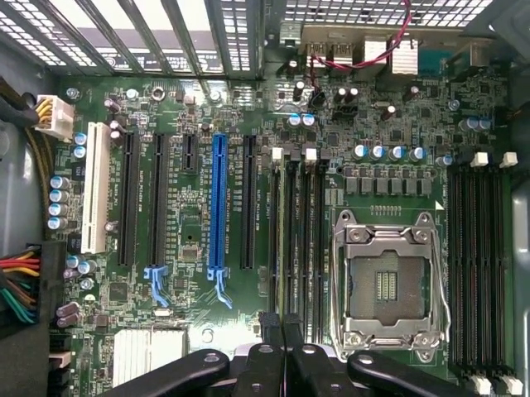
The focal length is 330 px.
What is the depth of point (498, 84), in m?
0.23
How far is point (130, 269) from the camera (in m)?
0.22
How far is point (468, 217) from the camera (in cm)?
22.4
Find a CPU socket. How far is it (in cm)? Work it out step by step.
Position in the image: (387, 289)
Edge pixels: (388, 349), (392, 225)
Size in pixels = sqrt((392 - 388)^2 + (349 - 225)^2) = 124 px
Physical size: about 8.3 cm
Depth = focal length * physical size / size in pixels = 330 * 8.3 / 124 = 22.1 cm
